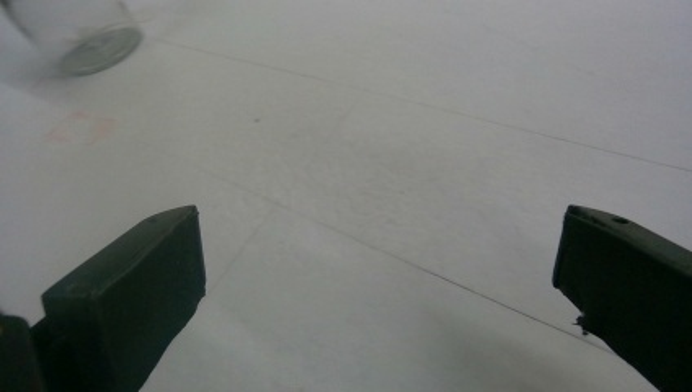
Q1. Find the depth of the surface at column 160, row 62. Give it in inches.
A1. The surface at column 160, row 62 sits about 11.0 in away.

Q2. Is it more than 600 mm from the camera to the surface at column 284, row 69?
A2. No

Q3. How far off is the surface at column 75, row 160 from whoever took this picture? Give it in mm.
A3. Around 226 mm.

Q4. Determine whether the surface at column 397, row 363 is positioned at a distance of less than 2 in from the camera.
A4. No

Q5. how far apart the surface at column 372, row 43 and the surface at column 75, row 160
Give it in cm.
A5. Estimated: 21.5 cm.

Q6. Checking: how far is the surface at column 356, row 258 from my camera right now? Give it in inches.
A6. Somewhere near 6.4 in.

